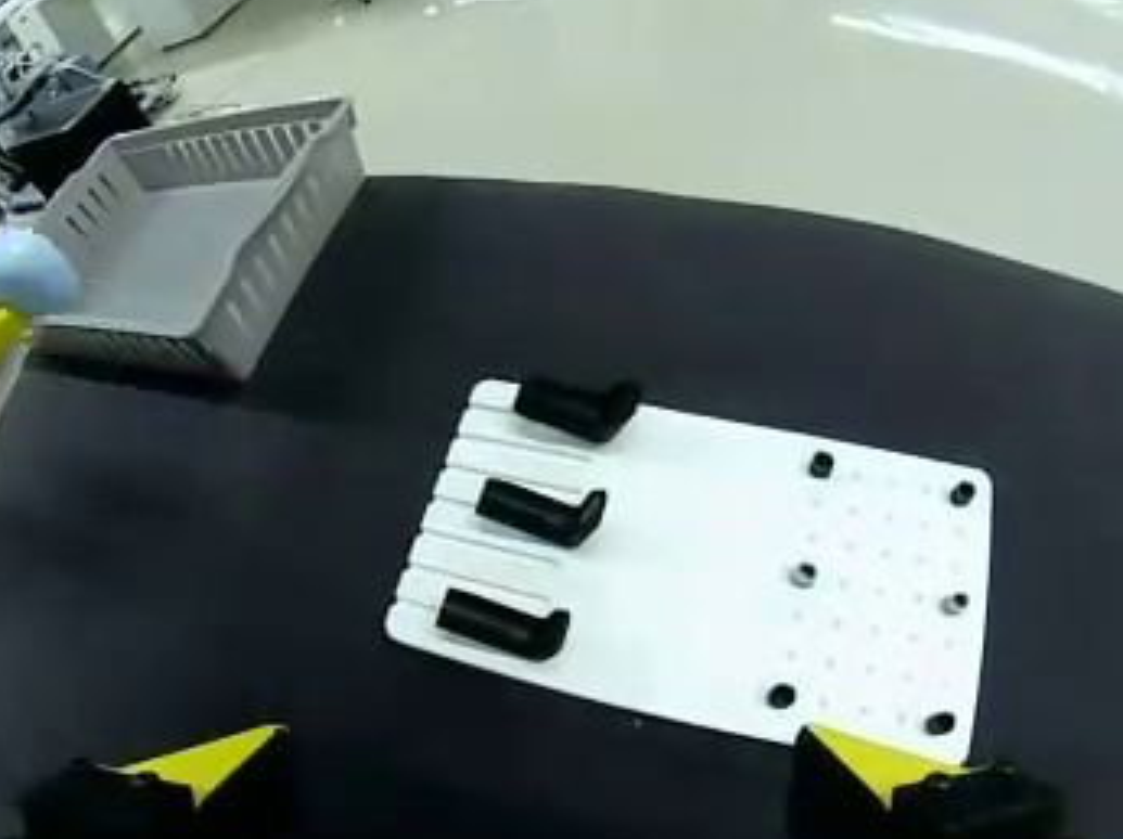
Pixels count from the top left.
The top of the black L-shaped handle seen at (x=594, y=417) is 3 centimeters above the table.
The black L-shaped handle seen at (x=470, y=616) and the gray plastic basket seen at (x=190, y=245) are 46 centimeters apart.
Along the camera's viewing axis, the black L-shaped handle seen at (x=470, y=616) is 31 centimeters out.
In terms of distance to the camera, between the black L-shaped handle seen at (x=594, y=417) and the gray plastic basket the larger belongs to the gray plastic basket.
